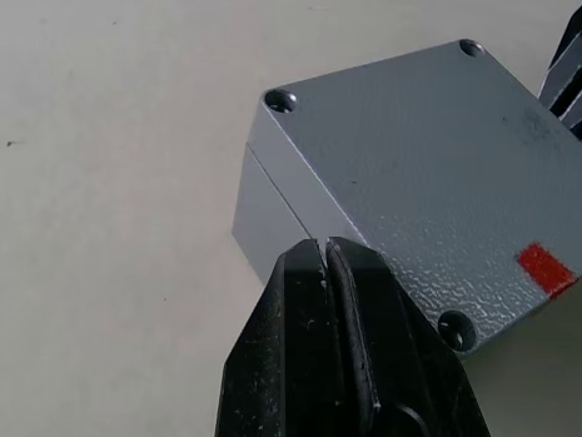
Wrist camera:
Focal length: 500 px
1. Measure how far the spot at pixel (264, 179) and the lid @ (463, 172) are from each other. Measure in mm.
47
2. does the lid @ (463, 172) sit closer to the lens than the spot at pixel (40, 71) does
Yes.
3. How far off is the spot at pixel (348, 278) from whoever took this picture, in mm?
85
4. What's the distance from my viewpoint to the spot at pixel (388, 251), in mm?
100
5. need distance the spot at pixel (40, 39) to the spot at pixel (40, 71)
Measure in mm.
19
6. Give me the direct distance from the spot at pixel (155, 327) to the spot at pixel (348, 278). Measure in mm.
69
